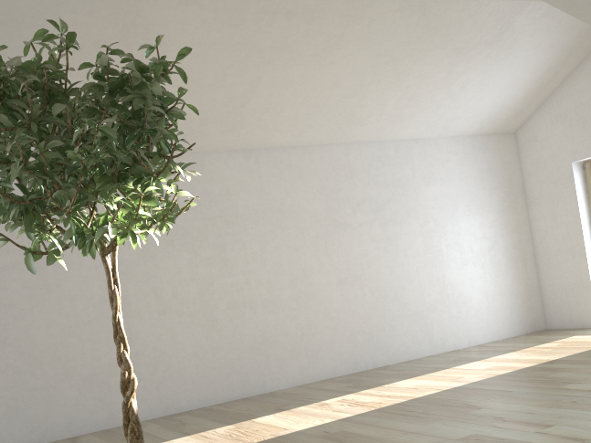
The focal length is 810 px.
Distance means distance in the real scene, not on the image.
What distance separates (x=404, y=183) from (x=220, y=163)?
241 cm

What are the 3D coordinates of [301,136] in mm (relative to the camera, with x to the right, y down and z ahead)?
(82, -983, 9535)

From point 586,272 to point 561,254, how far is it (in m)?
0.50

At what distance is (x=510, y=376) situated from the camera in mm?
7244

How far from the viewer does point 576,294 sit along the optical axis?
10.3 m

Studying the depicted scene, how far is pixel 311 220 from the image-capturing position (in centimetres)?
964

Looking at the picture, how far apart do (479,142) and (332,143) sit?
7.31ft

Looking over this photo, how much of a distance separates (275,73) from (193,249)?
2.14 metres

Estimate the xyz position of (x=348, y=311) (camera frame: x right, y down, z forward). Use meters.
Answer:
(0.63, 1.07, 9.68)

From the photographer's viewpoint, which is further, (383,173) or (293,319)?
(383,173)

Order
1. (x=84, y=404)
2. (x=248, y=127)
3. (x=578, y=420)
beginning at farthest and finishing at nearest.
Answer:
(x=248, y=127) > (x=84, y=404) > (x=578, y=420)

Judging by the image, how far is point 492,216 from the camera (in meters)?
10.7

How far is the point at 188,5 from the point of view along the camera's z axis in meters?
7.07

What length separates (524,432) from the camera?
491cm

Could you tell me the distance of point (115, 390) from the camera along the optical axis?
27.8 feet

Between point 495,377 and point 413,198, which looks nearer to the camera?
point 495,377

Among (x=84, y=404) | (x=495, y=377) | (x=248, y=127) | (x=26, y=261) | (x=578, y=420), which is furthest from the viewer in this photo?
(x=248, y=127)

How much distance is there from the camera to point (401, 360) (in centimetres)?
988

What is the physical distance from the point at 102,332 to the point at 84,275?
0.61 metres

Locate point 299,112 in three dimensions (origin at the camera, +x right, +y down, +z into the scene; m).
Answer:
(0.05, -1.19, 9.05)

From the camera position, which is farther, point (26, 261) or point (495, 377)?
point (495, 377)

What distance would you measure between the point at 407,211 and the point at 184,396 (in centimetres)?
359

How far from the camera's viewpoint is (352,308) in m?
9.70
